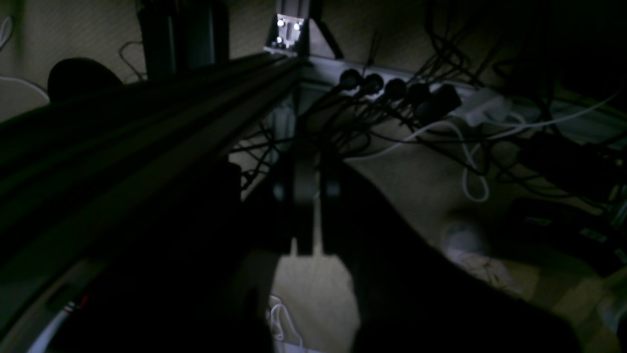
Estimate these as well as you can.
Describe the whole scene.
This is a dim view of a cluttered floor area, with dark gripper parts reaching in from the bottom. Many black cables and a few white ones tangle around a metal frame rail, and long dark shapes run along the left side. Several dark objects sit at the right, where it is hard to make out details.
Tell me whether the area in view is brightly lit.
No, the area is very dark.
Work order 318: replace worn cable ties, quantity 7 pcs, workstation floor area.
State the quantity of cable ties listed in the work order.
The work order lists 7 pcs of cable ties.
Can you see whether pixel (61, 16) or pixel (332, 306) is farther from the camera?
Pixel (332, 306)
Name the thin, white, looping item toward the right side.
A white cable.
